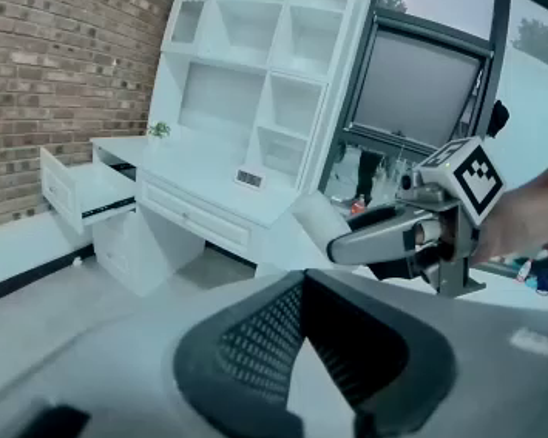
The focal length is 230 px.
**Depth to the spot at [122, 222], please. Measure in cm. Tell me briefly.**
About 103.8 cm.

**Which is closer: the spot at [428, 141], the spot at [141, 67]? Tell me briefly.**
The spot at [141, 67], I think.

**At what distance from the camera does the spot at [113, 173] appear (cm)? Answer in a sentence.**
The depth is 102.4 cm.

**Identify the one closer to the camera: the spot at [361, 221] or the spot at [202, 28]. Answer in a sentence.**
The spot at [361, 221] is nearer the lens.

**depth from camera for the spot at [170, 56]
Measure in cm. Tell me briefly.**
Roughly 110.1 cm.

**Please compute the straight-line distance between the spot at [361, 221] and the spot at [170, 56]. Measure in cm. Tell me briefly.**
Roughly 144.9 cm.

